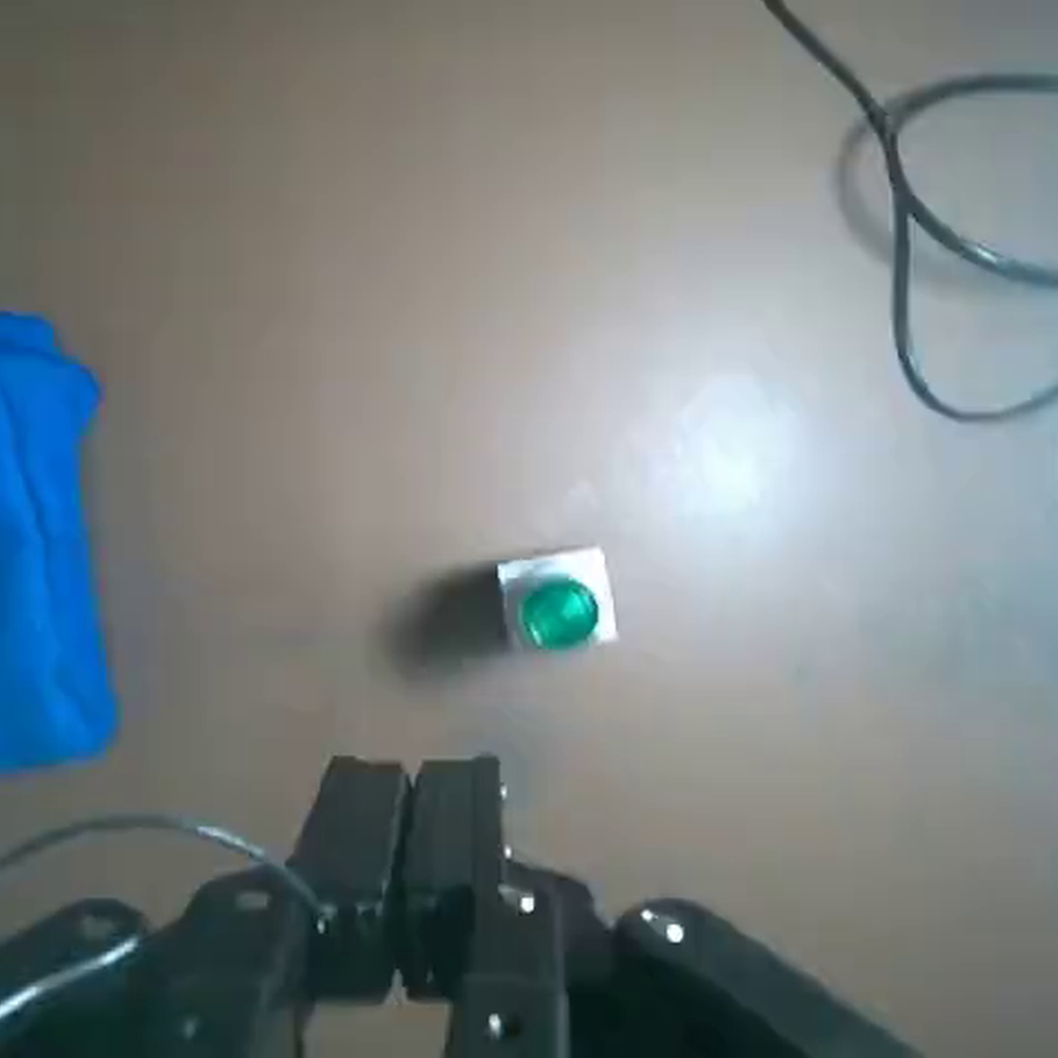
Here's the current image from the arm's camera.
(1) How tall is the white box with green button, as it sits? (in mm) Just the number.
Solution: 81
